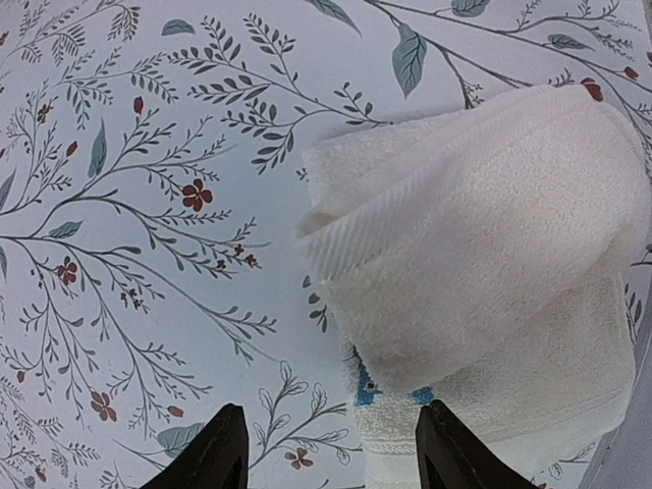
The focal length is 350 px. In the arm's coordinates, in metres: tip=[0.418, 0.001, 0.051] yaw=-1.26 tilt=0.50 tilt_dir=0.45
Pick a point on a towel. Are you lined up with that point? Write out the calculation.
Towel: at (467, 239)
Going straight down, the gripper lands at: (339, 375)
Offset right in the picture ≈ 0.041 m
Offset up in the picture ≈ 0.051 m
Picture right, in the arm's axes = (cos(yaw), sin(yaw)) = (cos(-1.26), sin(-1.26)) = (0.306, -0.952)
Picture up, in the arm's axes = (-sin(yaw), cos(yaw)) = (0.952, 0.306)
Move = offset right × picture right + offset up × picture up = 0.041 × (0.306, -0.952) + 0.051 × (0.952, 0.306) = (0.061, -0.023) m
Goal = tip + move = (0.418, 0.001) + (0.061, -0.023) = (0.479, -0.022) m
Distance to move = √(0.061² + (-0.023)²) = 0.065 m
Lined up (within 0.02 m)? 0.065 ≥ 0.02, so no
